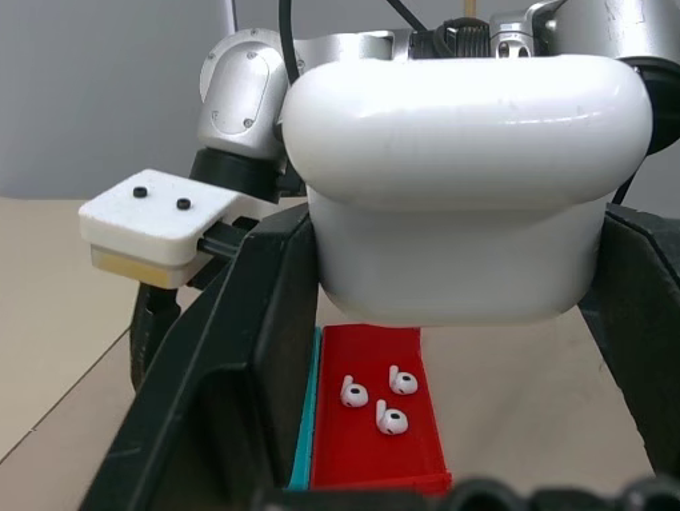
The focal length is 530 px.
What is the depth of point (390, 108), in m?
0.07
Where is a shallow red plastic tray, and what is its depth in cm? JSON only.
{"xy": [355, 456], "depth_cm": 28.2}
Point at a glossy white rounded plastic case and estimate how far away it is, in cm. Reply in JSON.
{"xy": [459, 176], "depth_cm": 7.3}
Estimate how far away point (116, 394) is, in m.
0.35
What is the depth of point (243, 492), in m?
0.07
